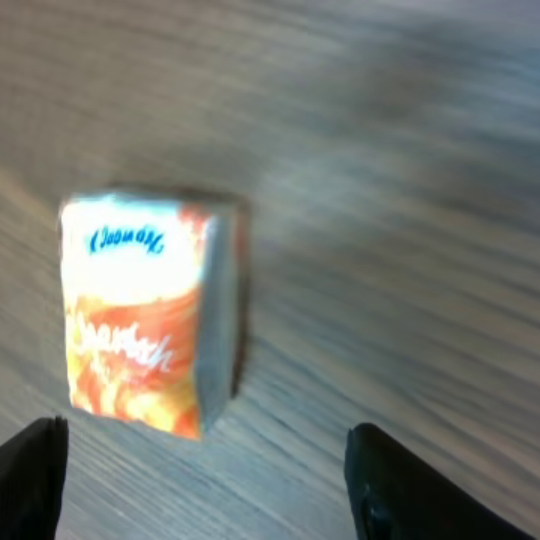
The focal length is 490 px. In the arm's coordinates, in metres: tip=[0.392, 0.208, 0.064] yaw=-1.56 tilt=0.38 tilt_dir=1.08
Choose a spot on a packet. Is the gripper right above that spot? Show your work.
Packet: pixel (149, 248)
Spot straight below the gripper: (279, 323)
Gap right in the image ≈ -0.032 m
Gap up in the image ≈ 0.028 m
Image right, in the arm's axes = (cos(yaw), sin(yaw)) = (cos(-1.56), sin(-1.56)) = (0.011, -1.000)
Image up, in the arm's axes = (-sin(yaw), cos(yaw)) = (1.000, 0.011)
Move = gap right * image right + gap up * image up = -0.032 * (0.011, -1.000) + 0.028 * (1.000, 0.011) = (0.028, 0.032) m
New position = tip + move = (0.392, 0.208) + (0.028, 0.032) = (0.420, 0.240) m
Length of the move = sqrt(0.028^2 + 0.032^2) = 0.043 m
Lined up (within 0.02 m)? 0.043 >= 0.02, so no
